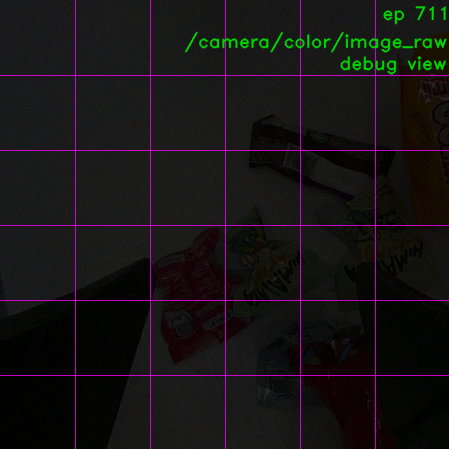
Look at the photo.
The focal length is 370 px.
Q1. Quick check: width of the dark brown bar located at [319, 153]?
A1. 0.049 m

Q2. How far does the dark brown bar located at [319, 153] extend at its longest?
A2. 0.119 m

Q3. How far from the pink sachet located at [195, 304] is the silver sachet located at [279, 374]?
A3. 0.090 m

